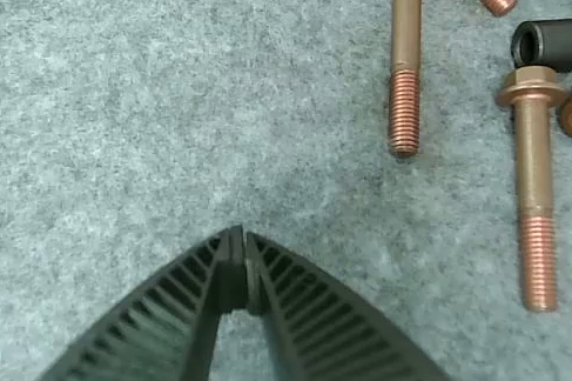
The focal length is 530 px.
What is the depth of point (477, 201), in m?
0.168
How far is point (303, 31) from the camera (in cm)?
18.7
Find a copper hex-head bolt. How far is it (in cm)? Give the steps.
Location: (532, 91)
Edges: (523, 296), (532, 66)
Apparent span = √((532 − 523)² + (296 − 66)²) = 230 px
Physical span ≈ 7.1 cm
Distance from the camera = focal length × physical span ÷ apparent span = 530 × 7.1 ÷ 230 = 16.4 cm
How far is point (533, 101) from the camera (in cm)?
16.7
